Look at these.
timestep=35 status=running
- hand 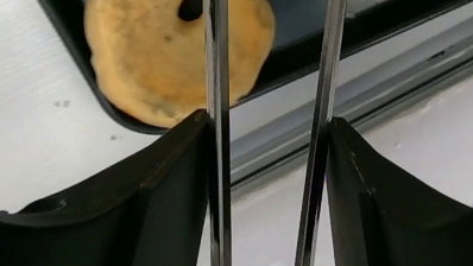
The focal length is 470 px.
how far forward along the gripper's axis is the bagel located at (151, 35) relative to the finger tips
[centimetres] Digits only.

9.6

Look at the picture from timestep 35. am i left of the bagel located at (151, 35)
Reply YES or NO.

NO

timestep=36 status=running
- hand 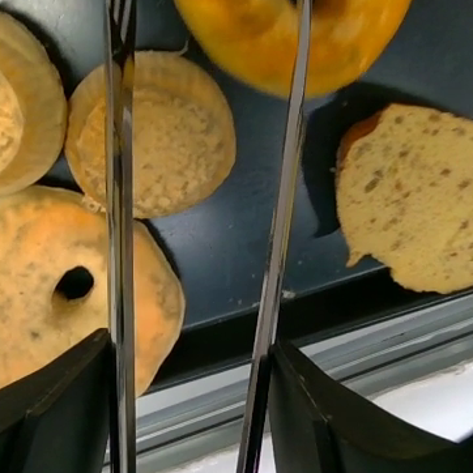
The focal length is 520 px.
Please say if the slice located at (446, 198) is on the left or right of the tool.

right

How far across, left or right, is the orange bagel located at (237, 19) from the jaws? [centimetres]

right by 1.4

